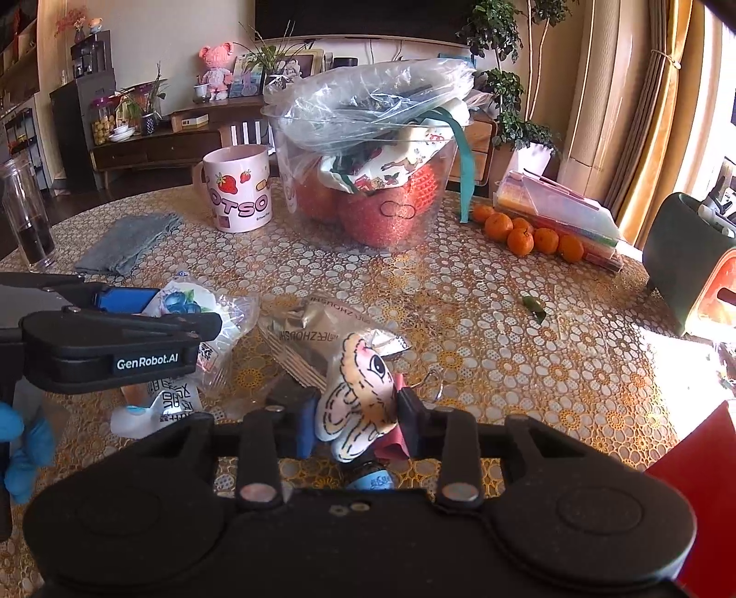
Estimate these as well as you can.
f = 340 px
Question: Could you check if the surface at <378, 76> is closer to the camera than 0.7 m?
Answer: yes

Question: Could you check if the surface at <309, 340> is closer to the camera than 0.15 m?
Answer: no

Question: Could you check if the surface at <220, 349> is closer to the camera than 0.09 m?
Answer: no

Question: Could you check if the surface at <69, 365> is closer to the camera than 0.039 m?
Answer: no

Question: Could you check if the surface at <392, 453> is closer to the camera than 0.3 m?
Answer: yes

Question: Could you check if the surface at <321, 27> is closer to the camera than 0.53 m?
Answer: no

